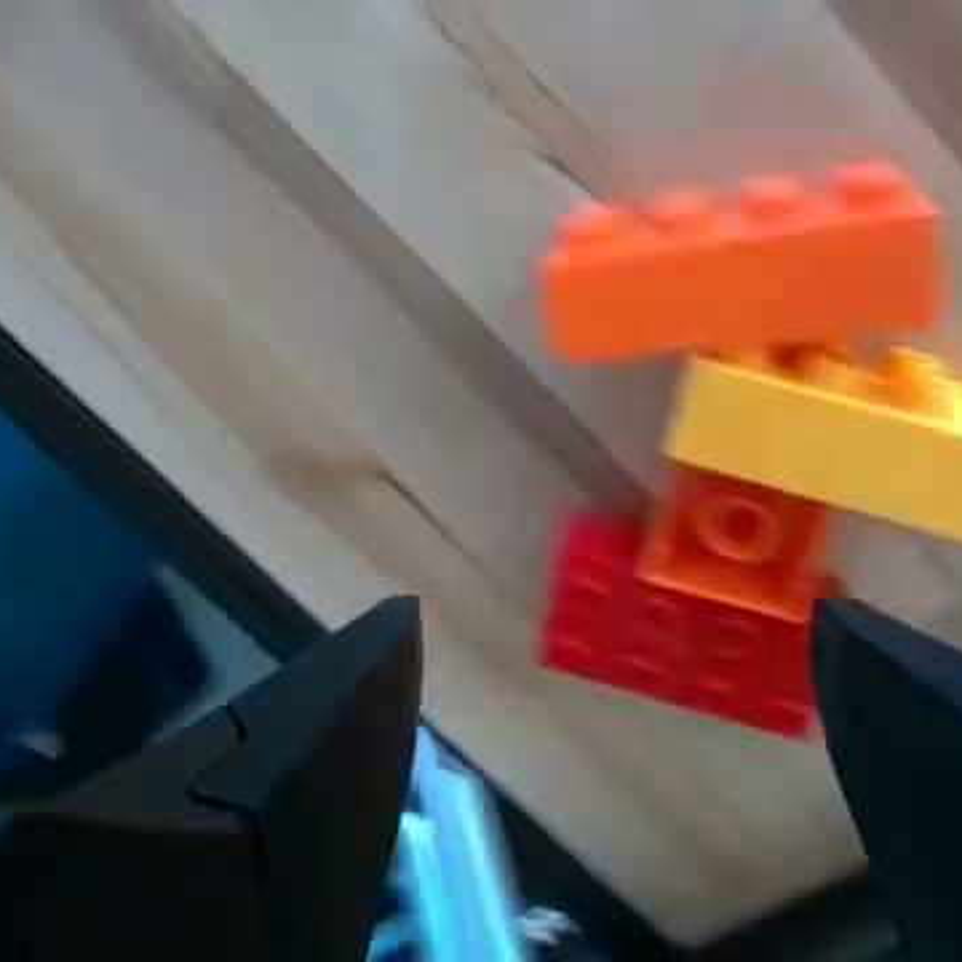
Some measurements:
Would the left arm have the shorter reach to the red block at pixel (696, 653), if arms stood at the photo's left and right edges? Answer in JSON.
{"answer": "no"}
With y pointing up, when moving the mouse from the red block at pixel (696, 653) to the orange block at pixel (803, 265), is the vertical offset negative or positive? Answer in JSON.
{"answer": "positive"}
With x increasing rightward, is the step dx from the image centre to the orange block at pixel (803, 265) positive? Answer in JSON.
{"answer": "yes"}
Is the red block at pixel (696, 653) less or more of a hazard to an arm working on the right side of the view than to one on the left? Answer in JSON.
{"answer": "more"}
